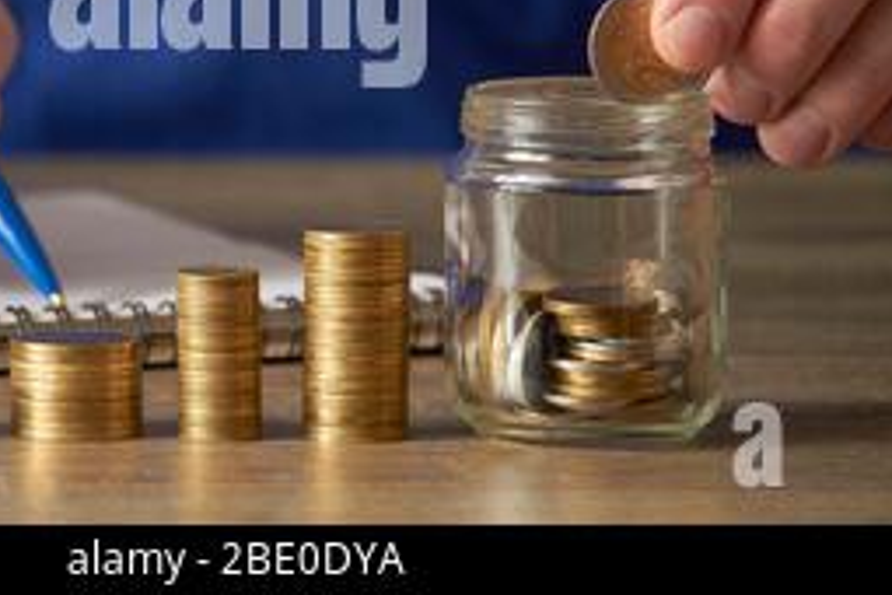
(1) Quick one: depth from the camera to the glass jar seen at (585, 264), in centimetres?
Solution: 92.9 cm
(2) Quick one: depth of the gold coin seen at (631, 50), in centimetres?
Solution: 93.1 cm
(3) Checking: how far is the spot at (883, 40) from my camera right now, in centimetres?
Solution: 96.8 cm
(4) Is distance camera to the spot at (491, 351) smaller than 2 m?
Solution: yes
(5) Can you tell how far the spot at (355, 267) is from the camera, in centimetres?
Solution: 92.8 cm
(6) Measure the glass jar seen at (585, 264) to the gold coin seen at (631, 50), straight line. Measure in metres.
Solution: 0.043 m
